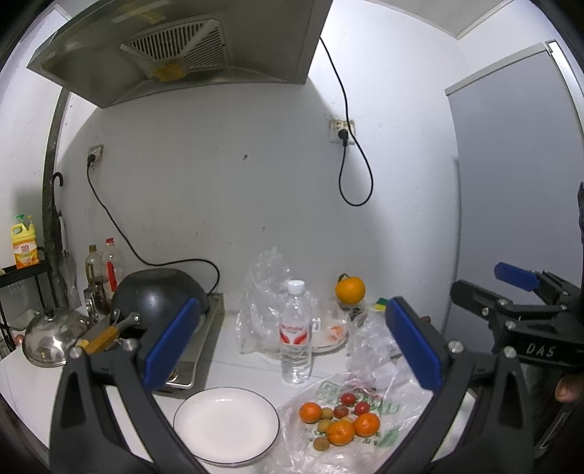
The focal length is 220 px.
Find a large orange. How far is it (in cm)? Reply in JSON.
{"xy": [349, 290], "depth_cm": 65.8}
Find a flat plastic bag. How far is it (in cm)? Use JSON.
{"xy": [387, 412], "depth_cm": 28.5}
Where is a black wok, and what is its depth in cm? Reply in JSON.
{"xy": [161, 295], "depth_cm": 46.8}
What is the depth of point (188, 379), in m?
0.311
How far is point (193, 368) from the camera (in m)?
0.338
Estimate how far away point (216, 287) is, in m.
0.736
